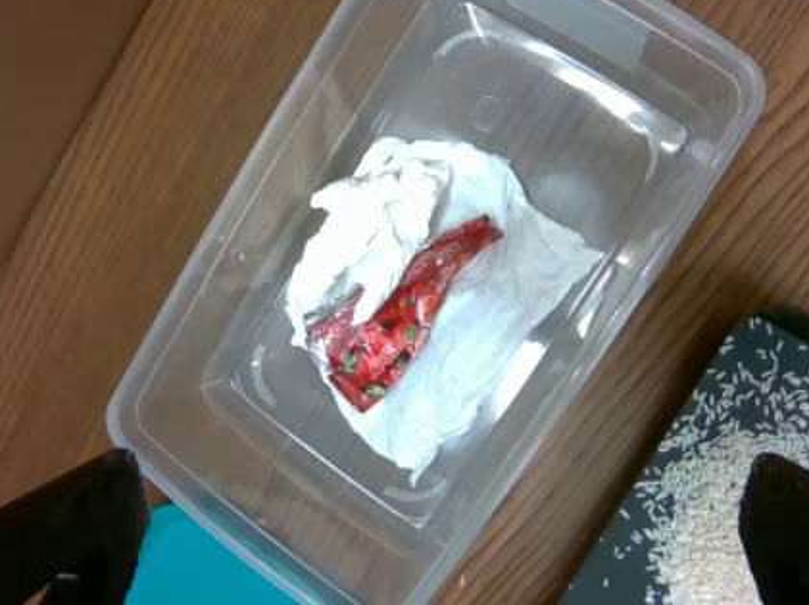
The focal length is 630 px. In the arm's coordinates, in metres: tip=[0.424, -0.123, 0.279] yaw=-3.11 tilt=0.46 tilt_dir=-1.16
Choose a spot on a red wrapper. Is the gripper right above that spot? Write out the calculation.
Red wrapper: pixel (371, 348)
Where the gripper would land: (527, 314)
Offset right in the picture ≈ -0.091 m
Offset up in the picture ≈ -0.021 m
Picture right, in the arm's axes = (cos(yaw), sin(yaw)) = (cos(-3.11), sin(-3.11)) = (-1.000, -0.032)
Picture up, in the arm's axes = (-sin(yaw), cos(yaw)) = (0.032, -1.000)
Move = offset right × picture right + offset up × picture up = -0.091 × (-1.000, -0.032) + (-0.021) × (0.032, -1.000) = (0.090, 0.024) m
Goal = tip + move = (0.424, -0.123) + (0.090, 0.024) = (0.514, -0.099) m
Length of the move = √(0.090² + 0.024²) = 0.093 m
Lined up (within 0.02 m)? 0.093 ≥ 0.02, so no
